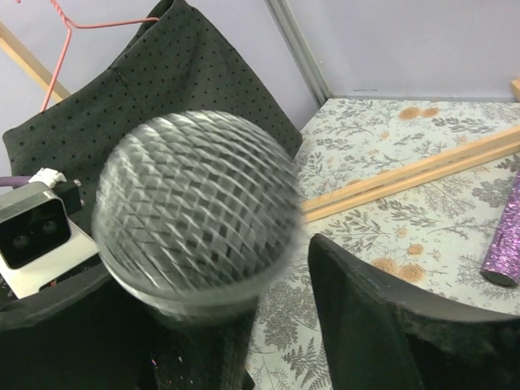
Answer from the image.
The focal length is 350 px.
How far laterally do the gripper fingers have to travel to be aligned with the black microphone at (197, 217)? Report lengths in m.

Left: 0.007 m

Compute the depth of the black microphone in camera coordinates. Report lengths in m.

0.075 m

